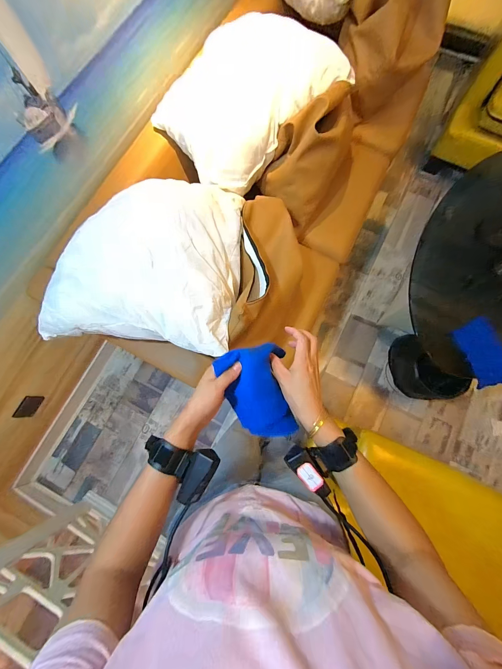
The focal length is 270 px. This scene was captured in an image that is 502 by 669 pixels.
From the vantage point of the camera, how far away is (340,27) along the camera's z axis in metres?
1.08

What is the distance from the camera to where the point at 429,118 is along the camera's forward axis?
71.62 inches

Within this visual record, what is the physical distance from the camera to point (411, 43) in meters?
1.08

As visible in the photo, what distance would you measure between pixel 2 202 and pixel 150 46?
28.19 inches

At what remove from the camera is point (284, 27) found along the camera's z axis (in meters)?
0.83

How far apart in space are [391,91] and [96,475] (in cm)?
218.5

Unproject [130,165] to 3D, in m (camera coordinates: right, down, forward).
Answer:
(-0.425, -0.596, 0.938)

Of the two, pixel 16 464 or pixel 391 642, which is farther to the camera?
pixel 16 464

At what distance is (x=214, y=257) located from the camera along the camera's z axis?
2.366 feet

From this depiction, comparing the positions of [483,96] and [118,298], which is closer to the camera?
[118,298]

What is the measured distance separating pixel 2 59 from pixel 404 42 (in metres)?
1.39

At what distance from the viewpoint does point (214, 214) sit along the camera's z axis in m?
0.79

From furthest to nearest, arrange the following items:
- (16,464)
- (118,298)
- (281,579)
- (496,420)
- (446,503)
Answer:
(496,420) > (16,464) > (446,503) > (118,298) > (281,579)

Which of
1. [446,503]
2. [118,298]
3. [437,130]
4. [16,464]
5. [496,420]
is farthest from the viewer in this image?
[437,130]

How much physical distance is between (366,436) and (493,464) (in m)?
0.92

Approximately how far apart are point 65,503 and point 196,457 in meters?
1.37

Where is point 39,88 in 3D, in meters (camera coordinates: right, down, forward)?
(-0.525, -0.610, 0.661)

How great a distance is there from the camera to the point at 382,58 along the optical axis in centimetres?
100.4

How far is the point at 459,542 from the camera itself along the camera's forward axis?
33.12 inches

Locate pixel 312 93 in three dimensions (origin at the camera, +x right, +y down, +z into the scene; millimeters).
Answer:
(197, -777, 858)

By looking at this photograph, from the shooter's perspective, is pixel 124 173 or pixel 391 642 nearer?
pixel 391 642

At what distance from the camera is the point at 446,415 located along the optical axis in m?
1.34

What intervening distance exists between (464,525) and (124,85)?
178.2 cm
